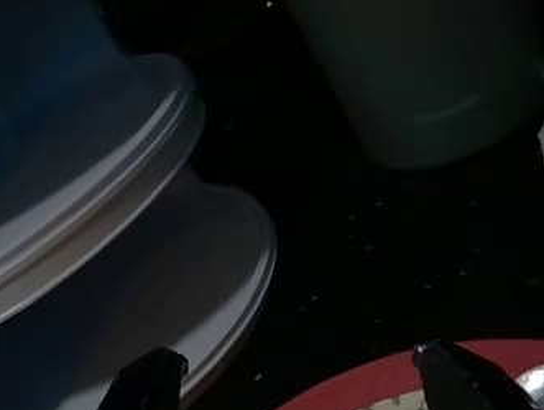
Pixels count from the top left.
Question: Can you see whether point column 92, row 0 or point column 382, row 37 is farther from the camera?
Answer: Point column 92, row 0.

Question: point column 413, row 33 further than 50cm from cam
Answer yes or no.
Answer: No.

Question: What's the camera depth reading for point column 451, row 335?
Answer: 27cm.

Question: Which is the more faraway one, point column 275, row 264 or point column 130, row 211?
Answer: Point column 275, row 264.

Question: What's the camera's distance to point column 86, row 353?
Answer: 36cm.

